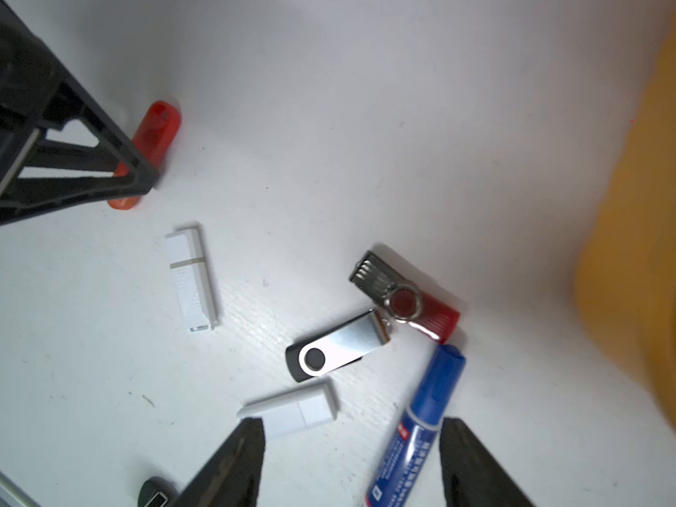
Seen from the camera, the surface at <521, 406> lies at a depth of 15 centimetres.
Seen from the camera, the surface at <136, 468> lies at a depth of 20 centimetres.
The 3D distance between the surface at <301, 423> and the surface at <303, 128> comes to 15 centimetres.
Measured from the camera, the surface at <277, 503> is 18 centimetres away.
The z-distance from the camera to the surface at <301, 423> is 17 centimetres.
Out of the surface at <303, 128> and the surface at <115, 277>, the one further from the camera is the surface at <115, 277>.
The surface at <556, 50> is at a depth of 14 centimetres.
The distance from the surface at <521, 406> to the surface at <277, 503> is 15 centimetres.
